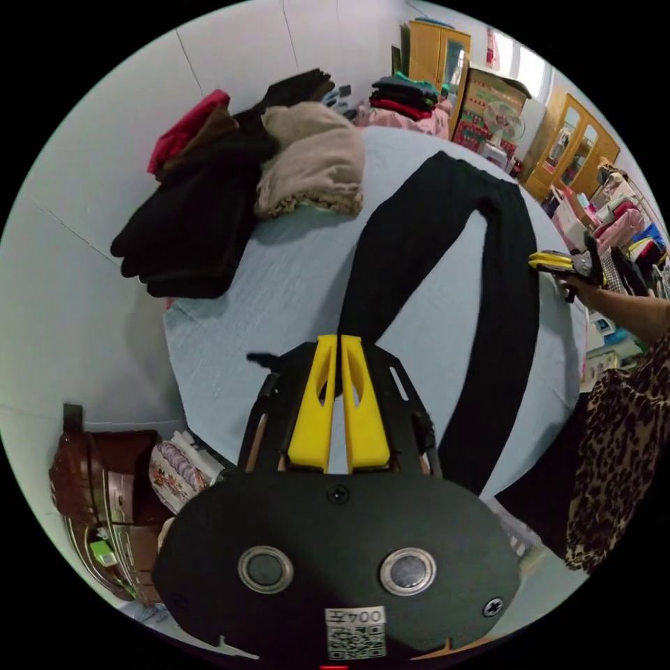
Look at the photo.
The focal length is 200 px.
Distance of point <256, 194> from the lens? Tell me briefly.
Close to 0.361 metres.
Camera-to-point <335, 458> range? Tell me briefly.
It's about 0.291 metres away.
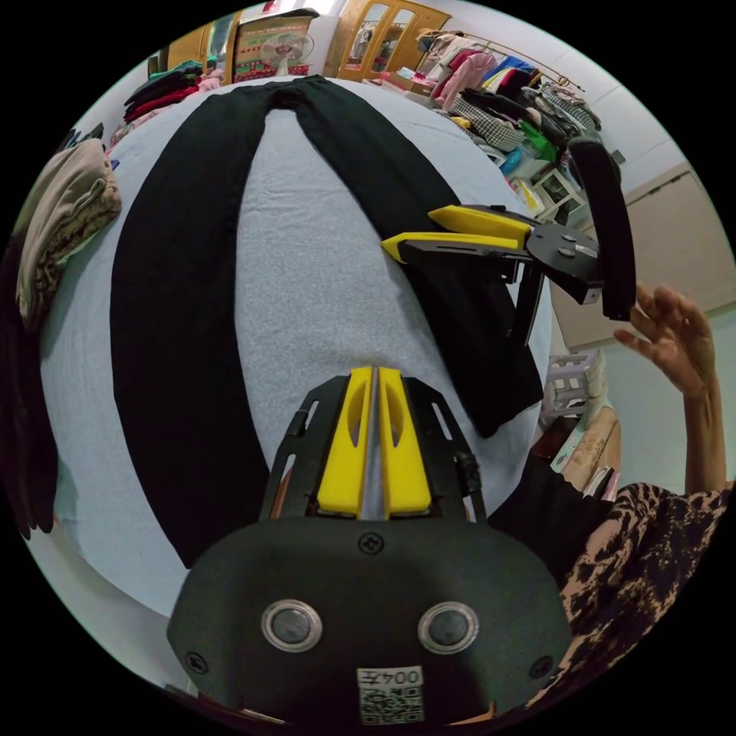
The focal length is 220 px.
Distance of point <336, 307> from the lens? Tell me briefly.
Close to 0.115 metres.
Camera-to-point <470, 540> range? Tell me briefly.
It's about 0.044 metres away.
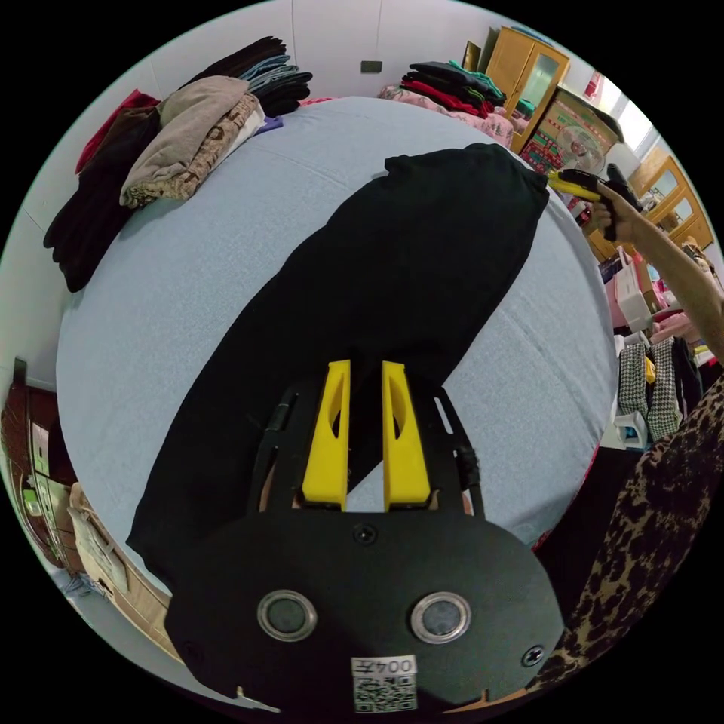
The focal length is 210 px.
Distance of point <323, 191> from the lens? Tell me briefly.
Close to 0.230 metres.
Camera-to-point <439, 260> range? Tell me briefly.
It's about 0.204 metres away.
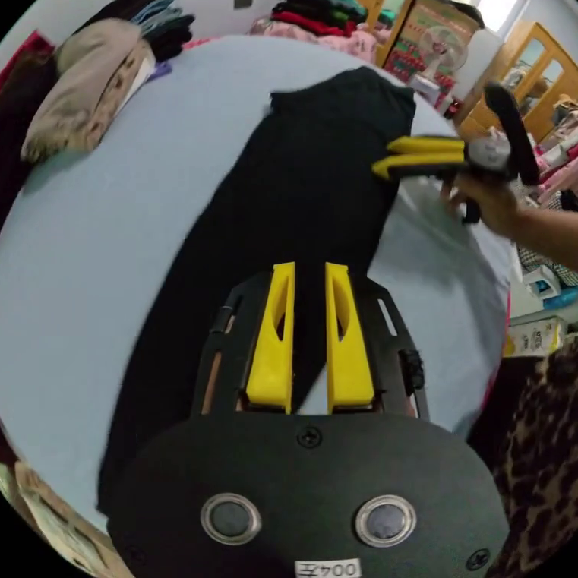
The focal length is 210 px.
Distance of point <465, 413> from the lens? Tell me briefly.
Close to 0.191 metres.
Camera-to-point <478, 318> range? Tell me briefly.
It's about 0.227 metres away.
